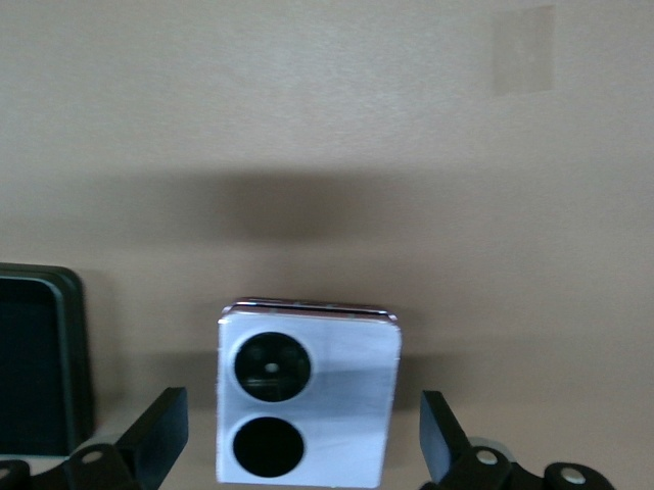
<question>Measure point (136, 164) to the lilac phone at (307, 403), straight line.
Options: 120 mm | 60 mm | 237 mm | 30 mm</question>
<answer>120 mm</answer>
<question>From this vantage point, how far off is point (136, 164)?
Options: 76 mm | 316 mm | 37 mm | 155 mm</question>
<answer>155 mm</answer>
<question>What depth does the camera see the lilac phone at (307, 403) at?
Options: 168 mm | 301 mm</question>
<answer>168 mm</answer>
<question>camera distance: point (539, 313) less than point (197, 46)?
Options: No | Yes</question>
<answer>No</answer>
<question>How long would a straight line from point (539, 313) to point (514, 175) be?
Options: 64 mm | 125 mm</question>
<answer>64 mm</answer>
